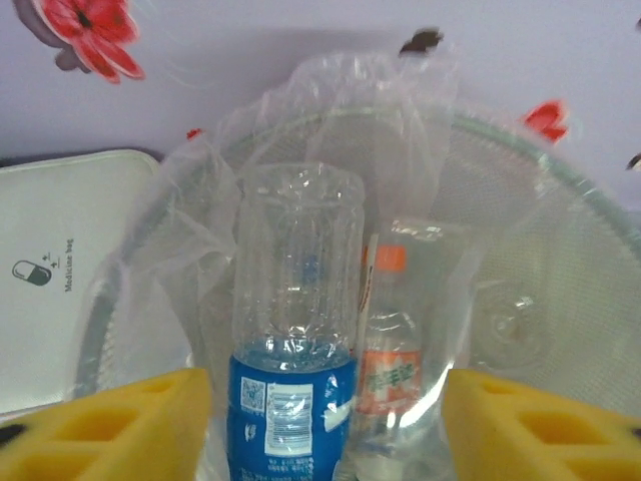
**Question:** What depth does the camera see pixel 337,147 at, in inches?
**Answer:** approximately 9.5 inches

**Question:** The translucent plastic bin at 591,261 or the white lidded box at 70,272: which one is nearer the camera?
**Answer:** the translucent plastic bin

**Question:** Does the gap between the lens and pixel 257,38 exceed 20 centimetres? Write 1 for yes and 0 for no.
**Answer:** 1

